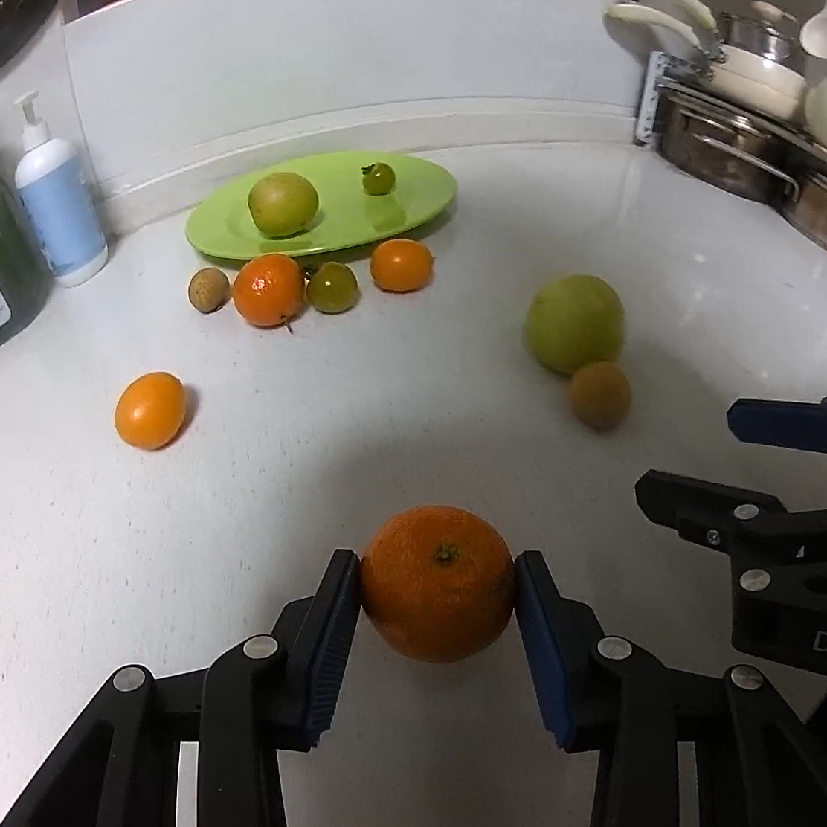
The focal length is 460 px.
> Suppose two copies of the big green fruit at (575, 315) slid sideways at the same speed in opposite directions. Which way, right or left, is the one that exits the photo last going?
Left.
> To crop away whatever lies beyond the orange at (435, 570), on the side opposite the big green fruit at (575, 315), which edge of the image would you trim, right or left?
Left.
> Does the green plate at (220, 227) come after or before the image centre in a left-to-right scan?
Before.
> If the only one of the orange at (435, 570) and the big green fruit at (575, 315) left unmoved is the one nearest the lens, is the orange at (435, 570) left unmoved?
Yes.
